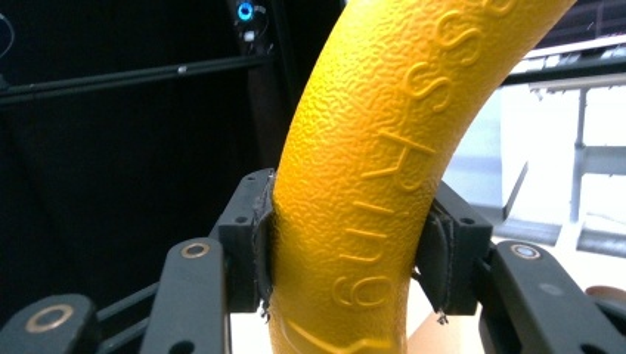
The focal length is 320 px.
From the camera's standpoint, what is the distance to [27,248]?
931 millimetres

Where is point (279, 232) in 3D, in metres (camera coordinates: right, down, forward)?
(-0.008, 0.014, 0.079)

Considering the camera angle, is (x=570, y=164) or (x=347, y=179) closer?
(x=347, y=179)

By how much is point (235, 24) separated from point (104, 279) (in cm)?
109.7

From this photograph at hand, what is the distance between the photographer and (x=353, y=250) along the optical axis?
0.07 m

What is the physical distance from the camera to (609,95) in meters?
1.23

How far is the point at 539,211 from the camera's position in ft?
5.04

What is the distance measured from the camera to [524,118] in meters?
1.48

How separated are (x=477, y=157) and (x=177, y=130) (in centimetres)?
141.2

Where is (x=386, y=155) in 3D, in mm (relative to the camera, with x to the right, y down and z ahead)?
(15, -4, 66)

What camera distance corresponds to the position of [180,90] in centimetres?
121.2

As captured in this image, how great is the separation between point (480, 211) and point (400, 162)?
5.964 feet

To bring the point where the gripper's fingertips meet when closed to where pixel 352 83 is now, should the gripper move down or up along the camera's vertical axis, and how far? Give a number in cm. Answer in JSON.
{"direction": "up", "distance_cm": 2.6}

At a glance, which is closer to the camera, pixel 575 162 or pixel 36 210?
pixel 36 210

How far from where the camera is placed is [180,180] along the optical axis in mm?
1256

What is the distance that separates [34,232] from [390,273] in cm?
121.1

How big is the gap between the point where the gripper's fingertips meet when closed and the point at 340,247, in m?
0.04

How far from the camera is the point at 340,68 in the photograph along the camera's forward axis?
0.07 metres

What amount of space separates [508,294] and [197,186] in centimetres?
135.2

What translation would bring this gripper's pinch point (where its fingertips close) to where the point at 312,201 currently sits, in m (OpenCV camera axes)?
(-0.009, -0.001, -0.040)

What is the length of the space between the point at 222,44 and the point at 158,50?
0.28 meters

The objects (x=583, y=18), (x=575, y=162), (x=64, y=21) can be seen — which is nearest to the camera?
(x=64, y=21)

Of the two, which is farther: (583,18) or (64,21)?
(583,18)

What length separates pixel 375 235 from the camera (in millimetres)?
70

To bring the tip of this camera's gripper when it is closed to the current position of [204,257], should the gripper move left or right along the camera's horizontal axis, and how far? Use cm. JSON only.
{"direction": "left", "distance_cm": 3.2}

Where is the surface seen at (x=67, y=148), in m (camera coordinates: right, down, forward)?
(-0.748, -0.087, 0.971)

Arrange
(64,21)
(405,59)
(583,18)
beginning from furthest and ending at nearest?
(583,18) > (64,21) > (405,59)
